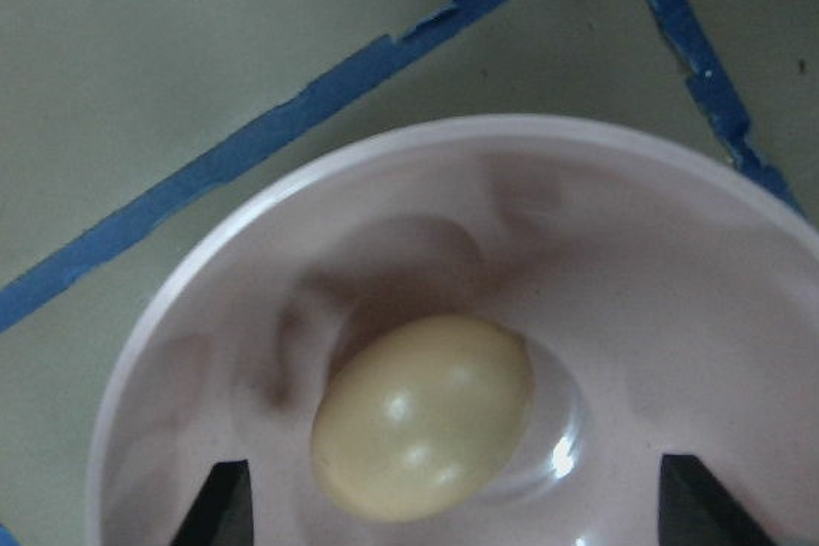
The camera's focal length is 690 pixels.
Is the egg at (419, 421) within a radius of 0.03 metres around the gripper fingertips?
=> yes
